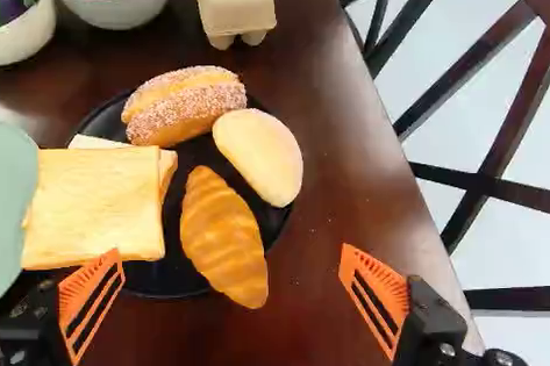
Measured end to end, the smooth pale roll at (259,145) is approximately 0.104 m.
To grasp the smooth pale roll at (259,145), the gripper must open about 0.060 m.
